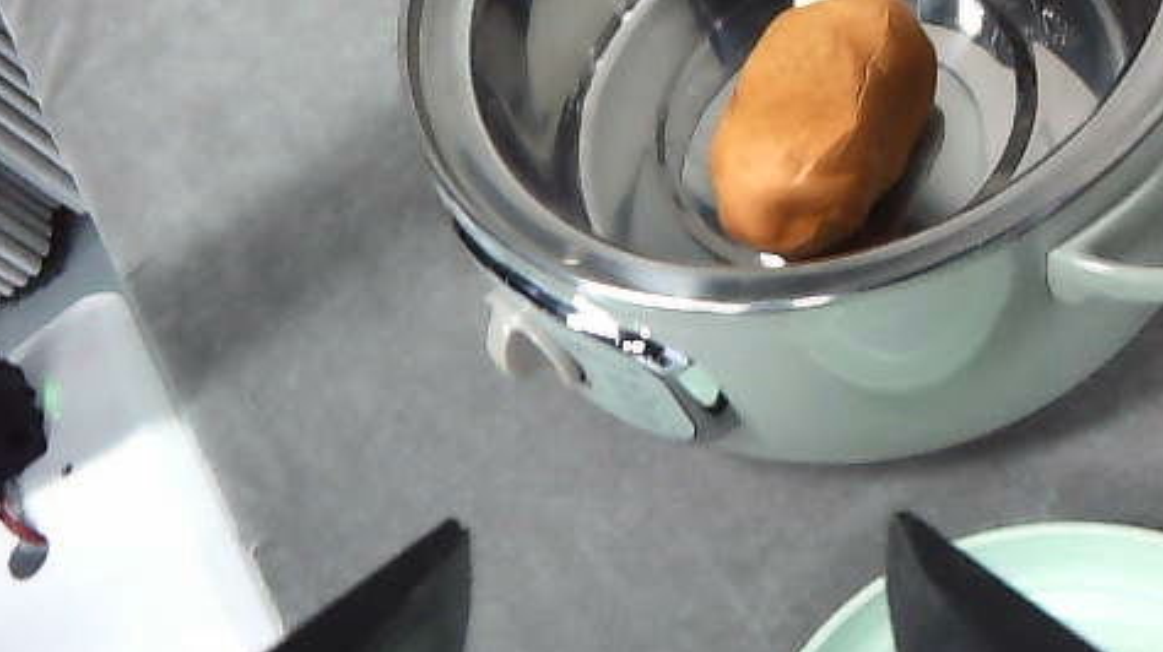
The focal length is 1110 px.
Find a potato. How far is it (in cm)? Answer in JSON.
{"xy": [825, 121], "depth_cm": 32.4}
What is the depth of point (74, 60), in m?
0.61
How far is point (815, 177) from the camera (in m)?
0.32
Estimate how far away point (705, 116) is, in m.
0.42
